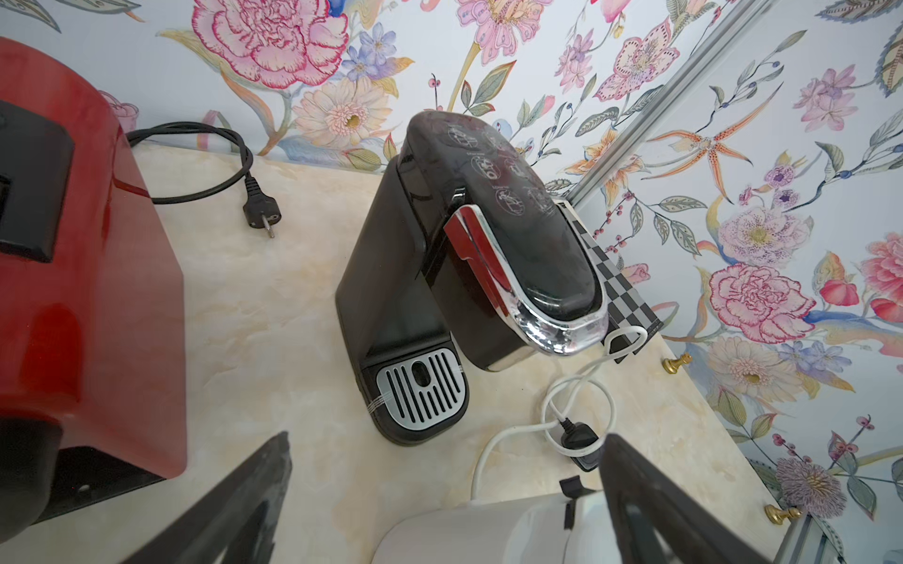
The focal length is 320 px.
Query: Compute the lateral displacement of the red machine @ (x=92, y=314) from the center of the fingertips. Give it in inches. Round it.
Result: 6 in left
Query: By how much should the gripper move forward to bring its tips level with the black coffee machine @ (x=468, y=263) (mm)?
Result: about 117 mm
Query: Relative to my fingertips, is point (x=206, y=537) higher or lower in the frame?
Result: lower
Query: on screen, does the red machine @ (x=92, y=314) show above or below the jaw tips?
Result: above
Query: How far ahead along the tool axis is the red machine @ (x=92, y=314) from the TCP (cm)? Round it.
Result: about 5 cm
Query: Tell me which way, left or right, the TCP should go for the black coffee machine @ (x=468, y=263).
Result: right
